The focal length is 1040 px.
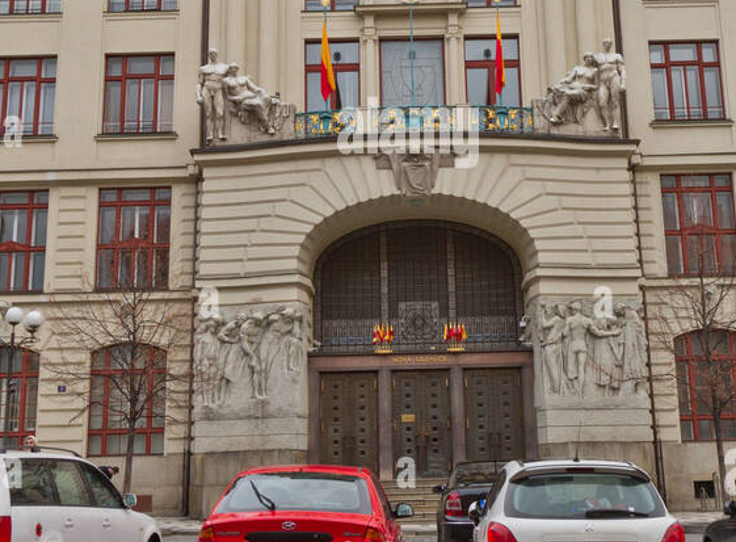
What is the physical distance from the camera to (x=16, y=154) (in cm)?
2898

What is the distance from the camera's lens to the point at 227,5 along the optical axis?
2891 centimetres

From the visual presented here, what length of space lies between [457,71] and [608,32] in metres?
4.40

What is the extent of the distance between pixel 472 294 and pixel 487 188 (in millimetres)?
3625

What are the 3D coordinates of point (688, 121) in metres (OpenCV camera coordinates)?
(8.81, -4.12, 28.20)

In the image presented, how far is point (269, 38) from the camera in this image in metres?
28.5

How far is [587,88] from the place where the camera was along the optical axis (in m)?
25.9

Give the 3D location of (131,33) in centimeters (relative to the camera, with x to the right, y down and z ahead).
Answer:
(-671, -677, 2959)

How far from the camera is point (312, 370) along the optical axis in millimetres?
27275

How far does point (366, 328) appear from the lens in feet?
90.5

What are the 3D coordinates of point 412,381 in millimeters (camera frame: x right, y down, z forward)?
(1170, 2829, 27354)

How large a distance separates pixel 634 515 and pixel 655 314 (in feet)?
61.0

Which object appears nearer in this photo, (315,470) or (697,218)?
(315,470)

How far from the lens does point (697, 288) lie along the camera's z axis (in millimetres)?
26161

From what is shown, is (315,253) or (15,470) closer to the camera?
(15,470)

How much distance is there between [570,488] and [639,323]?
16.0 metres

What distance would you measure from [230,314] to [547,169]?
8466 mm

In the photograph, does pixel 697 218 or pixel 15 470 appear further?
pixel 697 218

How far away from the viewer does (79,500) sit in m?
10.8

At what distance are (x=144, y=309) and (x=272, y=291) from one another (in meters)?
3.99

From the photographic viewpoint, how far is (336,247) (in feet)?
91.9
